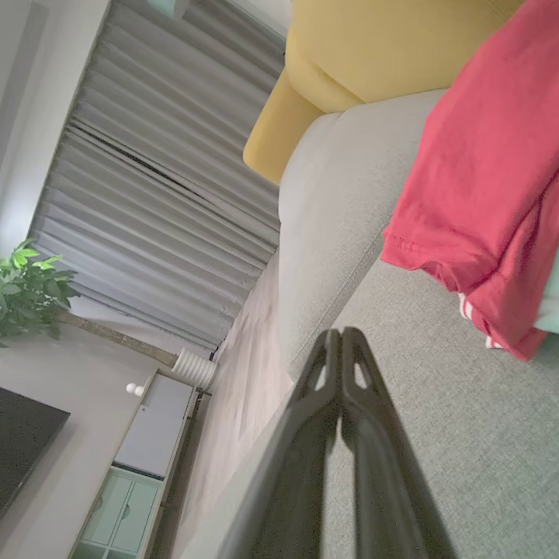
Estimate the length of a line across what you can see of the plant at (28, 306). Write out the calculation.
Physical span ~ 64.9 cm
Opposite edges: (7, 257), (41, 334)
Apparent span = sqrt((41 - 7)**2 + (334 - 257)**2) = 84 px
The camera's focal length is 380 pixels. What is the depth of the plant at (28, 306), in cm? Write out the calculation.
Depth = focal length * physical span / apparent span = 380 * 64.9 / 84 = 293.6 cm
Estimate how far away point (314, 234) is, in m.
0.76
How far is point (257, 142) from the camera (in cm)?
260.6
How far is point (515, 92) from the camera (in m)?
0.17
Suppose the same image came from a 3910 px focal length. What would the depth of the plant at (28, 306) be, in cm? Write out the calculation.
Depth = focal length * physical span / apparent span = 3910 * 64.9 / 84 = 3020.9 cm
